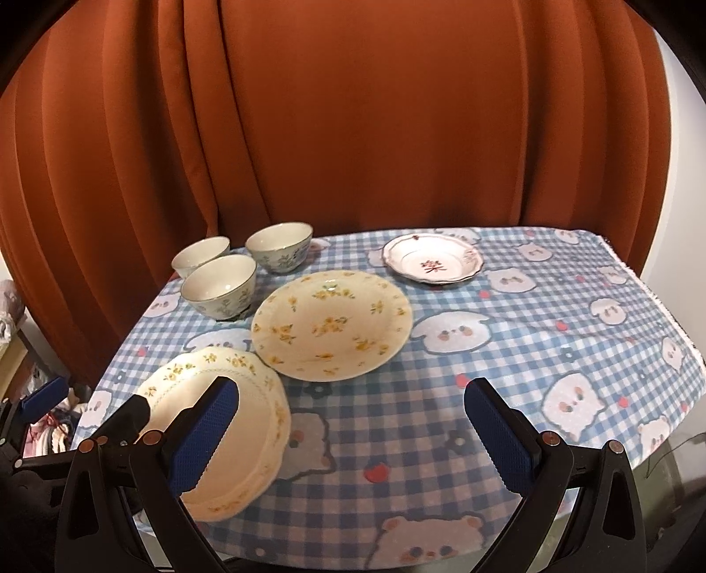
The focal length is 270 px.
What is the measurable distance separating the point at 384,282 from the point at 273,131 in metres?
0.369

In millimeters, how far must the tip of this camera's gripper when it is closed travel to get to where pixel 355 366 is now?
147

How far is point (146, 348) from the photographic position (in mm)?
356

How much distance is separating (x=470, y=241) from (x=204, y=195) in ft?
1.907

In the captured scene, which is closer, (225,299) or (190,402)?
(190,402)

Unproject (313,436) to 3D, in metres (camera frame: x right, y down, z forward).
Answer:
(-0.037, 0.134, 0.247)

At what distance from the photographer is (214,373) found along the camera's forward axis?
0.293 metres

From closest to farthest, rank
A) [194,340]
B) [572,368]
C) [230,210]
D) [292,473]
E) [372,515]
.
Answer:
1. [372,515]
2. [292,473]
3. [572,368]
4. [194,340]
5. [230,210]

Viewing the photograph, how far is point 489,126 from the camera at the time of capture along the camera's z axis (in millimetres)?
429

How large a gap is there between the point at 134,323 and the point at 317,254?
0.623 meters

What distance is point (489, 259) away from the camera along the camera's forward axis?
48.7cm

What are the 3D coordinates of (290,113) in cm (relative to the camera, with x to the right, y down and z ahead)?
(-11.7, -36.2, 42.1)

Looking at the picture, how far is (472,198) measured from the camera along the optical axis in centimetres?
55.1

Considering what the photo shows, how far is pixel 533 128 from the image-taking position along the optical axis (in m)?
0.430

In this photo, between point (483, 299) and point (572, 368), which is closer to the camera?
point (572, 368)

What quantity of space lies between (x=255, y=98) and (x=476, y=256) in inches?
20.11

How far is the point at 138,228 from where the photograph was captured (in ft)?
1.582

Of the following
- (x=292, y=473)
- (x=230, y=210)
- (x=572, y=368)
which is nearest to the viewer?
(x=292, y=473)

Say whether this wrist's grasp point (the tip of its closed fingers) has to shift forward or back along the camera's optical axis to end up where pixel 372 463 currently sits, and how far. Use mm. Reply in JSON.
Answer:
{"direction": "forward", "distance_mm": 91}

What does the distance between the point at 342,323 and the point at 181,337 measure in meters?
0.265

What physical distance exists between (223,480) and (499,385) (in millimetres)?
310

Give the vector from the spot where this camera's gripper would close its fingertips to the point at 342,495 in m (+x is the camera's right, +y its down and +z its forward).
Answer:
(-0.009, 0.134, 0.067)

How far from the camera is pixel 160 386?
26.7 centimetres

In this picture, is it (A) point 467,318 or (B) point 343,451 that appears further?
(A) point 467,318

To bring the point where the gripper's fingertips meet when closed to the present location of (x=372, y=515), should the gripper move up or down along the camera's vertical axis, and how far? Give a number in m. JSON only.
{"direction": "down", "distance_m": 0.145}

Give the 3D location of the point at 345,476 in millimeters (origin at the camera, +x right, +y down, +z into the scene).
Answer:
(-5, 159, 211)

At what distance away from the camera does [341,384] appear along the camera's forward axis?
29.6 cm
